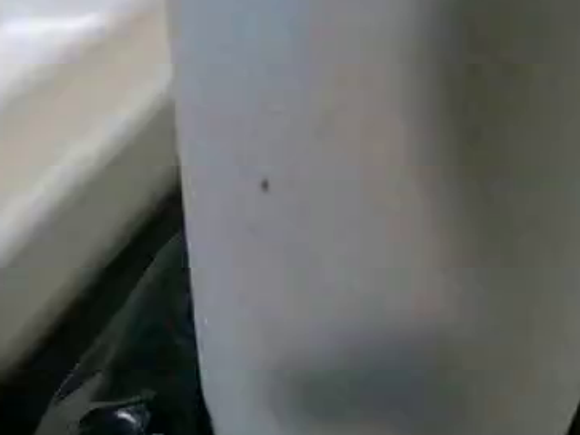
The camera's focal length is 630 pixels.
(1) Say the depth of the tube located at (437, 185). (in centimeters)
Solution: Approximately 4.5 centimeters.
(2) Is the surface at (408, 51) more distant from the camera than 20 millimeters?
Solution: Yep.
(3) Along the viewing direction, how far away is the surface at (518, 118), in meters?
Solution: Approximately 0.042 meters.
